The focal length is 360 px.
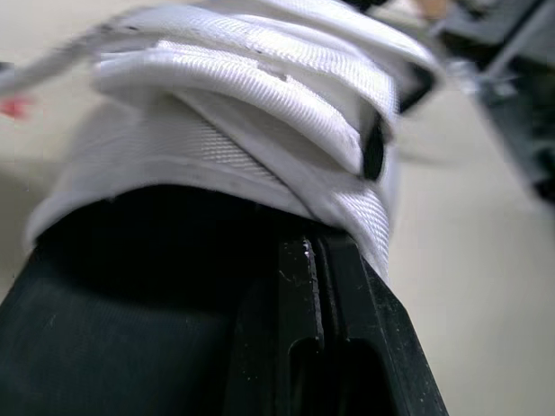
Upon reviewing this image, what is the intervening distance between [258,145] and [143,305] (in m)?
0.052

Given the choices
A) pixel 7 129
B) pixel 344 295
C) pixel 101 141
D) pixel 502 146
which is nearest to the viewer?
pixel 344 295

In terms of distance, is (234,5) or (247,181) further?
(234,5)

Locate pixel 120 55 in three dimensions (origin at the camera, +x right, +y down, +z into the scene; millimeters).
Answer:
(-35, -34, 78)

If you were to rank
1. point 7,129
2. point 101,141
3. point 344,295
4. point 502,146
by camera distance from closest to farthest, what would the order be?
point 344,295, point 101,141, point 7,129, point 502,146

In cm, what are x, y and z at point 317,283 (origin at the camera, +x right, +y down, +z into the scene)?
(0.7, 1.4, 6.6)

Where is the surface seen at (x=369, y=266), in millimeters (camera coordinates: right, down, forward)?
(19, 12, 72)

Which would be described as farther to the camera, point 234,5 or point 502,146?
point 502,146

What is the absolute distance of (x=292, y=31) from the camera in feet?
0.293

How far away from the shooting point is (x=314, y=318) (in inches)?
2.34

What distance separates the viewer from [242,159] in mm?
75

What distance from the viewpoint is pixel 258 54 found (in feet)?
0.250

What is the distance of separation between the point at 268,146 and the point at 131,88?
0.109 feet

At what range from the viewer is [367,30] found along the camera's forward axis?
103 millimetres

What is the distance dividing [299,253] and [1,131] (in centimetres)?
12.3

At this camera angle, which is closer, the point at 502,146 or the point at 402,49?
the point at 402,49

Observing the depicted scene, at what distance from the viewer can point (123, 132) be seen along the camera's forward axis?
0.276 ft

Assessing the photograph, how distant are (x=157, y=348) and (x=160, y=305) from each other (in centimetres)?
1.0

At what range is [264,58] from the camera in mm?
76

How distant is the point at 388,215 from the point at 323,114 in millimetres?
35

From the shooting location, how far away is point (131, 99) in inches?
3.17

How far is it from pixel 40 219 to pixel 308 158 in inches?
2.86

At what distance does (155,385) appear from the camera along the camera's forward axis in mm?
84
